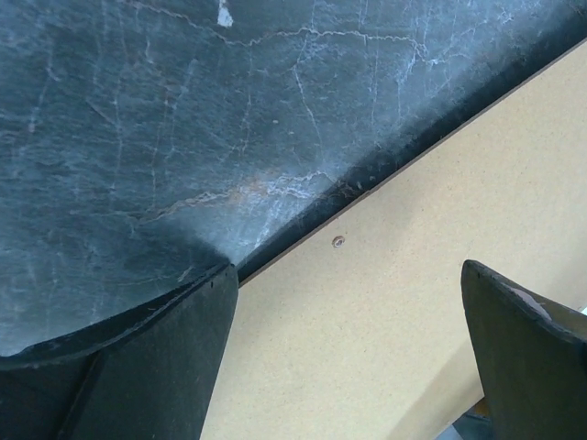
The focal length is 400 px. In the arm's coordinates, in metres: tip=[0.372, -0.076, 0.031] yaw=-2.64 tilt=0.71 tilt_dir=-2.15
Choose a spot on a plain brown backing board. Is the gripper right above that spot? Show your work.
Plain brown backing board: pixel (531, 194)
Spot straight below the gripper: (316, 246)
Error right in the image: about 0.146 m
Error up in the image: about -0.020 m (measured parallel to the ground, though from here the point appears above the landing spot)
Image right, in the arm's axes = (cos(yaw), sin(yaw)) = (cos(-2.64), sin(-2.64)) = (-0.877, -0.481)
Image up, in the arm's axes = (-sin(yaw), cos(yaw)) = (0.481, -0.877)
Move = error right * image right + error up * image up = 0.146 * (-0.877, -0.481) + (-0.020) * (0.481, -0.877) = (-0.138, -0.053) m
Goal = tip + move = (0.372, -0.076) + (-0.138, -0.053) = (0.234, -0.129) m
Distance to move = sqrt((-0.138)^2 + (-0.053)^2) = 0.148 m
Lined up (within 0.02 m)? 0.148 >= 0.02, so no
